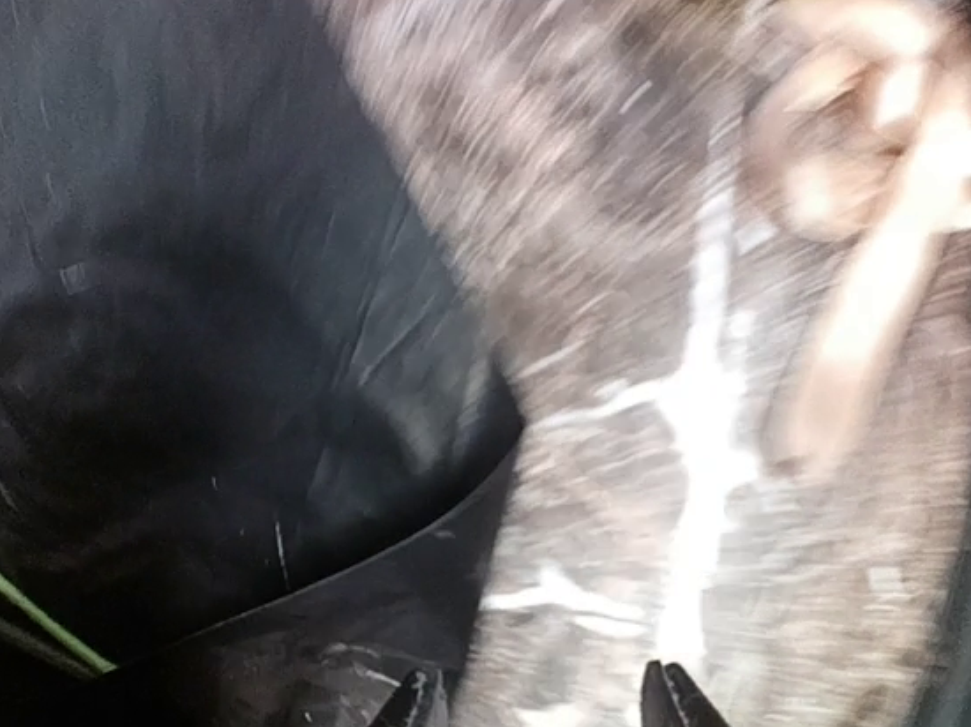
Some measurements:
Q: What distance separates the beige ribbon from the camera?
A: 18.4 centimeters
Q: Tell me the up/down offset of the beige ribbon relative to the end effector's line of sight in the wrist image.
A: 8.3 centimeters up
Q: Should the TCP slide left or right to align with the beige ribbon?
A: Right
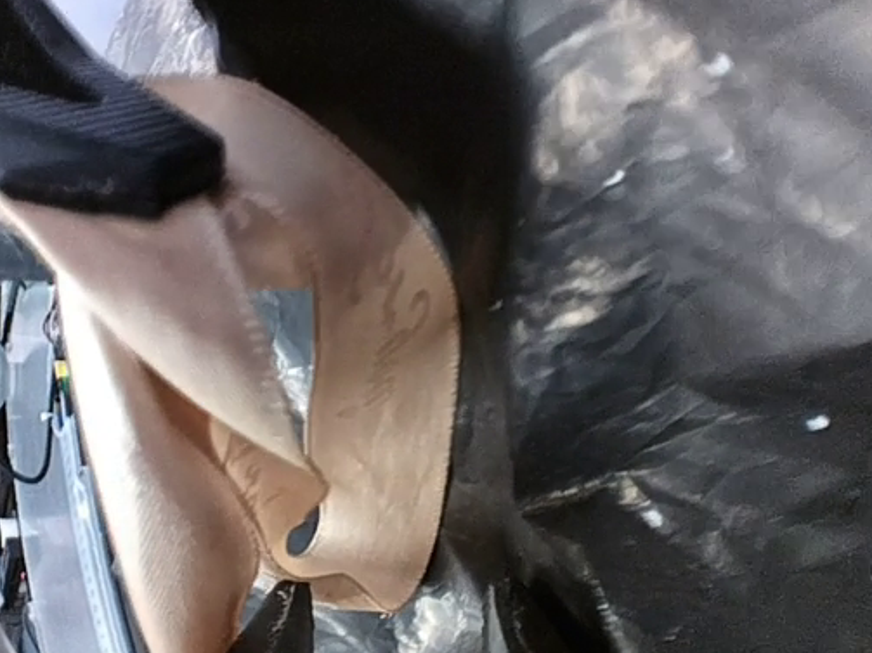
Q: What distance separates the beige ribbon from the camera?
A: 6.3 centimeters
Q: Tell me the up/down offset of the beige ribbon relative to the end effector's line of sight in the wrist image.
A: 4.4 centimeters up
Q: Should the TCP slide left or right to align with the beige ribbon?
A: Left
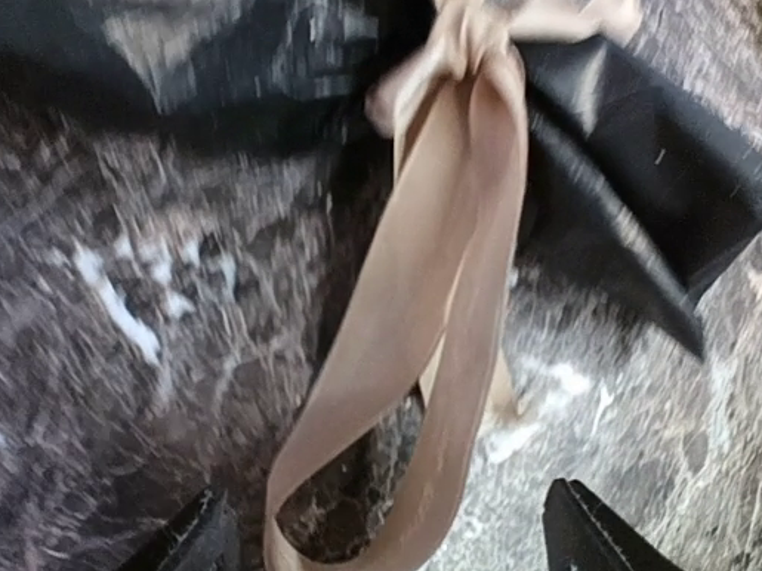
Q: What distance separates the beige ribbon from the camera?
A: 11.8 centimeters
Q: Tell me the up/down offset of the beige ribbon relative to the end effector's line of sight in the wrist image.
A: 2.4 centimeters up
